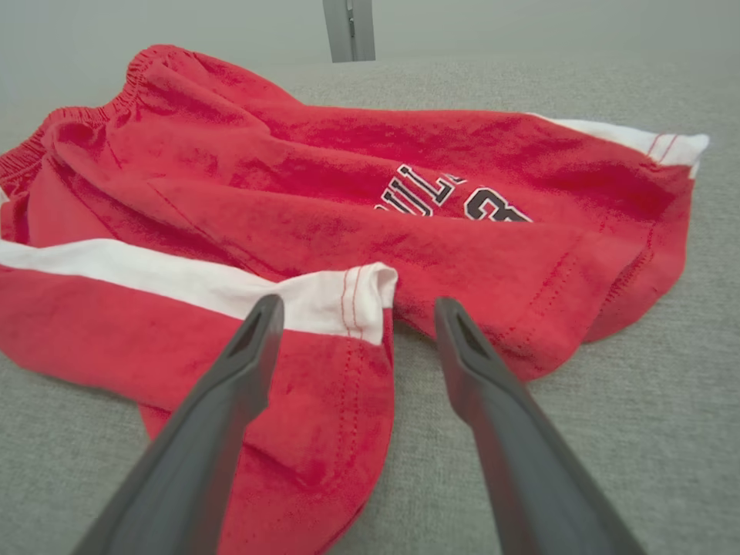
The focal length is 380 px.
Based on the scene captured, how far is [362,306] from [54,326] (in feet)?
0.429

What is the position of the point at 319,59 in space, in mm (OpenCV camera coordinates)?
(-88, -380, 651)

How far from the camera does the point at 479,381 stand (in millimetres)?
80

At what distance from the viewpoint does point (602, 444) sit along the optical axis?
0.119 m

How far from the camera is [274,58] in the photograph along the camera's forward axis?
0.658 m

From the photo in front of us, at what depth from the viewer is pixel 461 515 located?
4.38 inches

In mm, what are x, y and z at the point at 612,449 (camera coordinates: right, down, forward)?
(73, 52, 118)

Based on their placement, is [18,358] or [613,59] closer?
[18,358]

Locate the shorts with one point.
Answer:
(314, 193)

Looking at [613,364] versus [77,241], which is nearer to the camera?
[613,364]

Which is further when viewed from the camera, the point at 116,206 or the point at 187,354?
the point at 116,206

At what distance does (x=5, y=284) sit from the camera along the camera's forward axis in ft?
0.498

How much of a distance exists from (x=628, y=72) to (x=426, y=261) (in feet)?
0.877

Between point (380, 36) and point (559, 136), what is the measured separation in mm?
558

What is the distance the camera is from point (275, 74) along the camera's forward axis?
1.148 feet

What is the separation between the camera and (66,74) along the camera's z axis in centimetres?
72.2

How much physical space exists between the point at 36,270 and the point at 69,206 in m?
0.041

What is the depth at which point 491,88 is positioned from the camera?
27.5 cm
